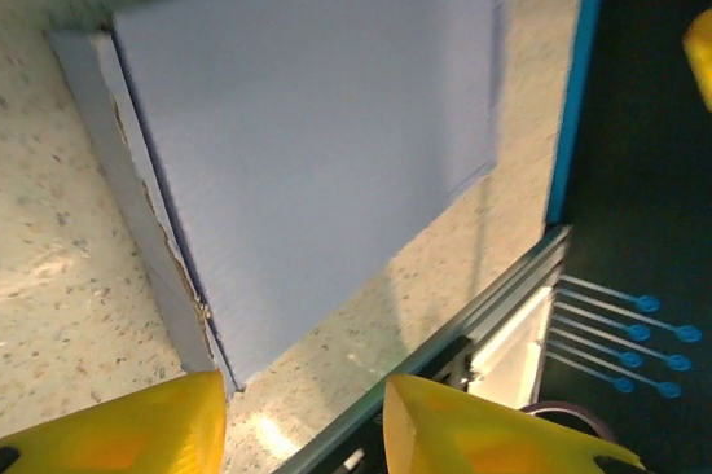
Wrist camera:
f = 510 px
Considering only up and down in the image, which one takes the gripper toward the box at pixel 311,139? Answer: up
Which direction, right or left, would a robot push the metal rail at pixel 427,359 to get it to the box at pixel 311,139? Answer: left
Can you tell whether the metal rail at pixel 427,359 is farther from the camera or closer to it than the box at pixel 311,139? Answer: farther
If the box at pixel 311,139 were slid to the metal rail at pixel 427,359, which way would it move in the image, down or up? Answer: down
